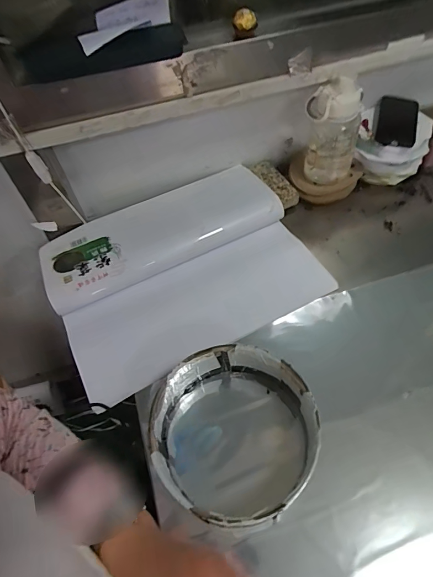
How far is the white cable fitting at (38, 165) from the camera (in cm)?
60.7
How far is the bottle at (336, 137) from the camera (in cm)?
70.0
